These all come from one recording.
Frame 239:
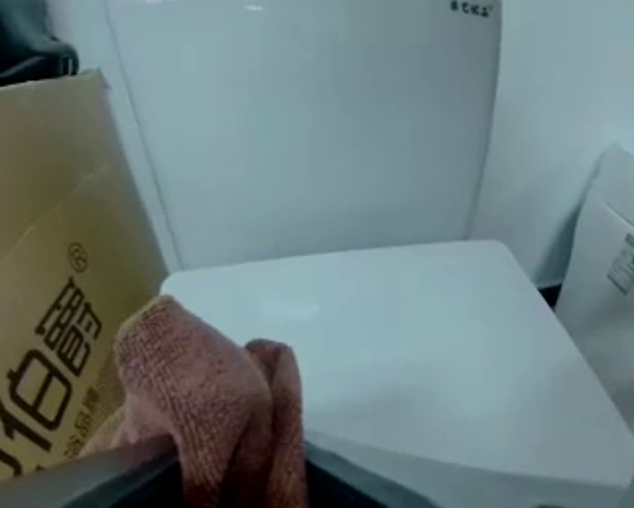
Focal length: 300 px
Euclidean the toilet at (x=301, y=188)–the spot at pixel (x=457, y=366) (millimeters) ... 200
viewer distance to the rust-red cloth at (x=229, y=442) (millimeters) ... 49
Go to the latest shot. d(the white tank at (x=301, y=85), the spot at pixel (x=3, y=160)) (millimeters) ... 253
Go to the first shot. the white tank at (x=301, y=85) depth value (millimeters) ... 235
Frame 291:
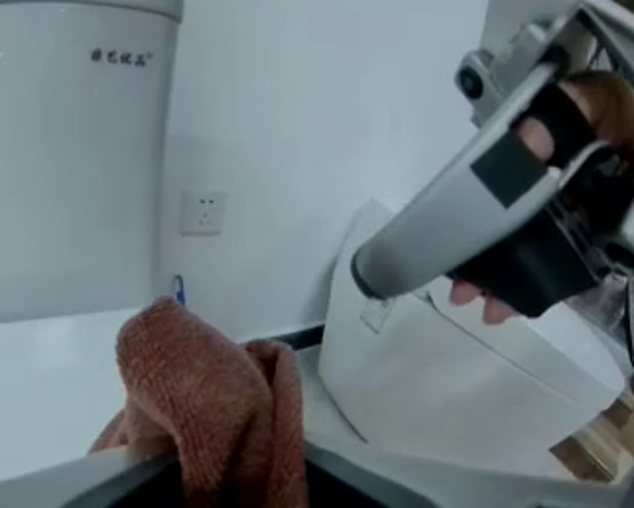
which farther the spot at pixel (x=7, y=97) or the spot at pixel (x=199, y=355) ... spot at pixel (x=7, y=97)
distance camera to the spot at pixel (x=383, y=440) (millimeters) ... 656
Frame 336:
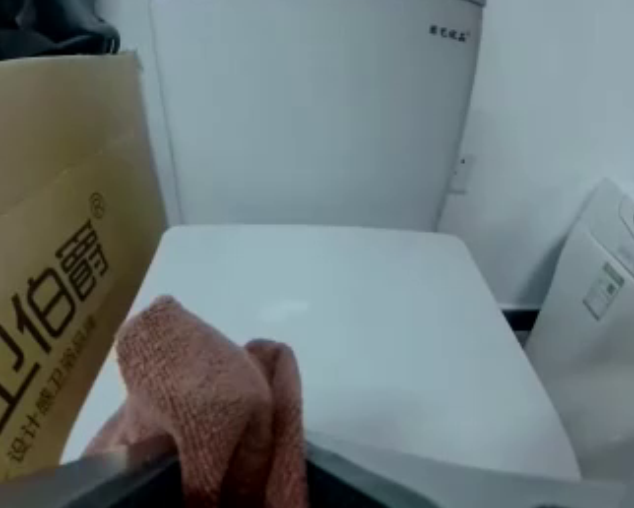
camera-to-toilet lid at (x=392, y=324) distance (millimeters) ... 252
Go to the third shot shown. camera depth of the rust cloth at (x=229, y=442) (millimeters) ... 55
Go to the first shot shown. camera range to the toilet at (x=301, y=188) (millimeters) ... 284
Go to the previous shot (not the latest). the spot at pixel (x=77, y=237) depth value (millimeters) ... 211
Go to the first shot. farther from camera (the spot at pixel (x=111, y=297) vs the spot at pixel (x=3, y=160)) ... spot at pixel (x=111, y=297)
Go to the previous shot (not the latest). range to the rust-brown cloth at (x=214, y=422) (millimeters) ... 55
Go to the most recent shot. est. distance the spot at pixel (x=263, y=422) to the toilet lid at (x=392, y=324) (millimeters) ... 205
